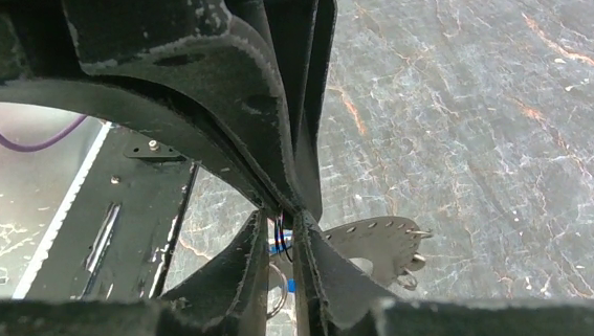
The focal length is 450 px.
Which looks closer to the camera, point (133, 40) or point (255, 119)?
point (133, 40)

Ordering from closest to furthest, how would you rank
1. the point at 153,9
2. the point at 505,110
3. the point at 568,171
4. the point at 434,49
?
the point at 153,9 < the point at 568,171 < the point at 505,110 < the point at 434,49

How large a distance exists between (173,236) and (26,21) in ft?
1.18

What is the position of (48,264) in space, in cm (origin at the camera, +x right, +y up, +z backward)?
(-22.3, -8.7, -39.8)

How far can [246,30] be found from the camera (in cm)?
7.2

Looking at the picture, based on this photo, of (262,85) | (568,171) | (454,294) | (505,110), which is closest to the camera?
(262,85)

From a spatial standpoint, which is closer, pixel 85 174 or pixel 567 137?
pixel 567 137

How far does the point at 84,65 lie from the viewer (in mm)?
67

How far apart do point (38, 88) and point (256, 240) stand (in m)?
0.06

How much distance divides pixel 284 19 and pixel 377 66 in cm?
42.4

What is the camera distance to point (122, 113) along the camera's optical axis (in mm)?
96

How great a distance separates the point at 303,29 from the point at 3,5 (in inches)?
3.08

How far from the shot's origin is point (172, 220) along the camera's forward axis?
0.42 metres

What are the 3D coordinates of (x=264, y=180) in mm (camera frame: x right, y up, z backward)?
(-9, -4, -131)

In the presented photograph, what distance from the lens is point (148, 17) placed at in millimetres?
62

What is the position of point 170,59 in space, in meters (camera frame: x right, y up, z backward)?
(-0.020, 0.018, -0.072)

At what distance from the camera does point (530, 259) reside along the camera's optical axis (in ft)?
1.16

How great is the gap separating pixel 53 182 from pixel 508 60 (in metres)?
0.51

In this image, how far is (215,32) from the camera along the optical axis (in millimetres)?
63

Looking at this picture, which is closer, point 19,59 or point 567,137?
point 19,59

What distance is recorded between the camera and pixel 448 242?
0.37 meters

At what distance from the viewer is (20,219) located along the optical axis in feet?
1.44

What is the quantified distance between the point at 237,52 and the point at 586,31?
0.59m
